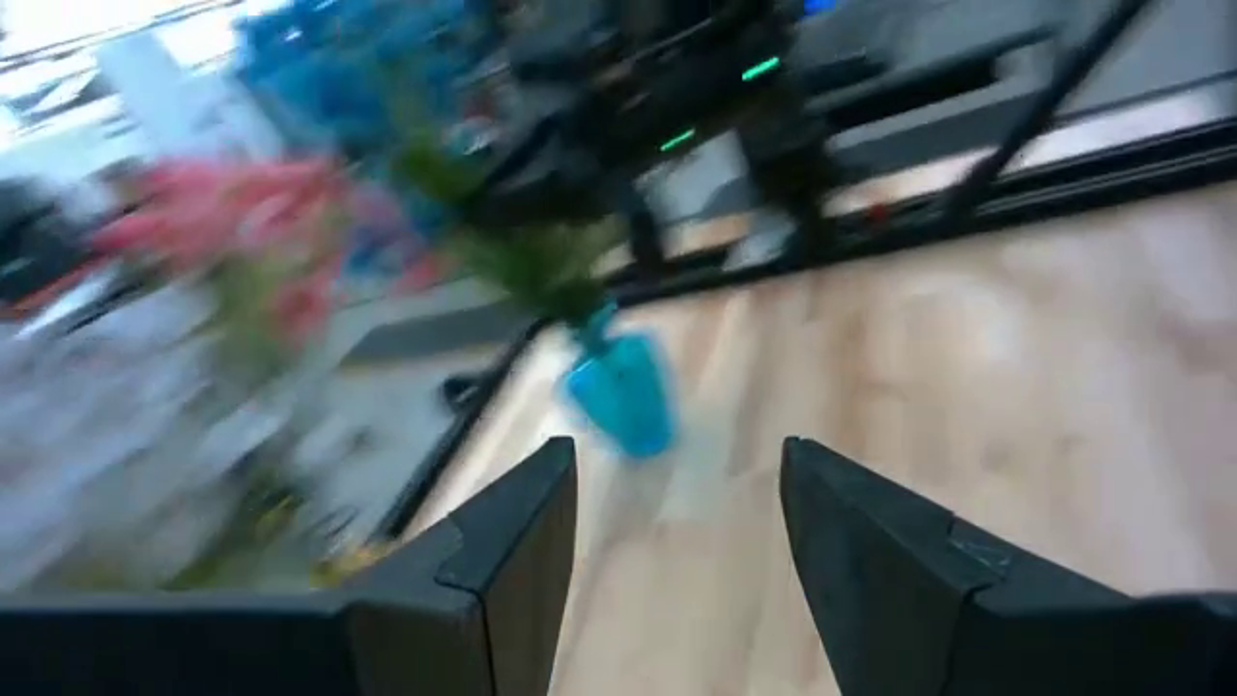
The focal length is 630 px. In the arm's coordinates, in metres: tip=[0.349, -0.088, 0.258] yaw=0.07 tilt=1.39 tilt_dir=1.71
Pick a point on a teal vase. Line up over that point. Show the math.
Teal vase: at (615, 385)
Spot straight below the gripper: below the image
Offset right in the image ≈ -0.094 m
Offset up in the image ≈ 0.336 m
Image right, in the arm's axes = (cos(yaw), sin(yaw)) = (cos(0.07), sin(0.07)) = (0.998, 0.070)
Image up, in the arm's axes = (-sin(yaw), cos(yaw)) = (-0.070, 0.998)
Move = offset right * image right + offset up * image up = -0.094 * (0.998, 0.070) + 0.336 * (-0.070, 0.998) = (-0.117, 0.329) m
Target = tip + move = (0.349, -0.088) + (-0.117, 0.329) = (0.232, 0.241) m
Distance to move = sqrt((-0.117)^2 + 0.329^2) = 0.349 m
Lined up to begin with (within 0.02 m)? 0.349 >= 0.02, so no
